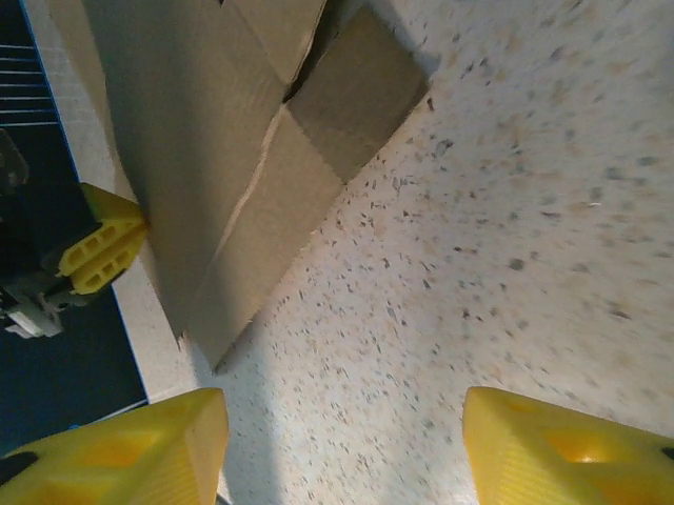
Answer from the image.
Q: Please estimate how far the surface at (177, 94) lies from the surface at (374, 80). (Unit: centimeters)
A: 15.1 cm.
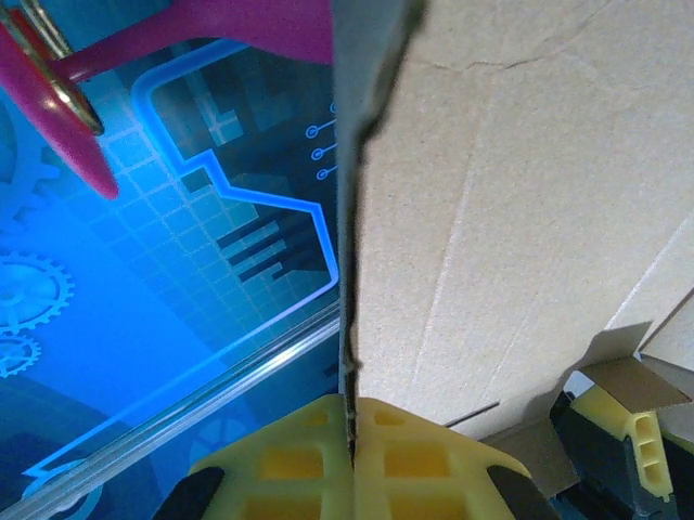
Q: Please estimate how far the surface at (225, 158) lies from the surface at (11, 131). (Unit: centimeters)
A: 19.6 cm.
